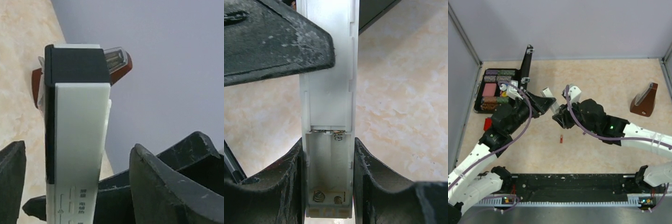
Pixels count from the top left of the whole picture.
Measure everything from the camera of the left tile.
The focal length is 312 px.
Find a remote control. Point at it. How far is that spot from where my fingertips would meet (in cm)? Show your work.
Where the fingertips would meet: pixel (74, 151), depth ≈ 14.9 cm
Remote control: pixel (81, 111), depth ≈ 10.7 cm
Forward = object depth - fingertip depth = 10.7 - 14.9 = -4.2 cm
Right of the fingertips ≈ 0.2 cm
Down from the fingertips ≈ -1.9 cm
Straight-line distance = sqrt(forward^2 + right^2 + down^2) = sqrt((-4.2)^2 + 0.2^2 + (-1.9)^2) = 4.6 cm
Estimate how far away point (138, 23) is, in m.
0.830
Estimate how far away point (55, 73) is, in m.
0.105
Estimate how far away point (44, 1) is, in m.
0.854
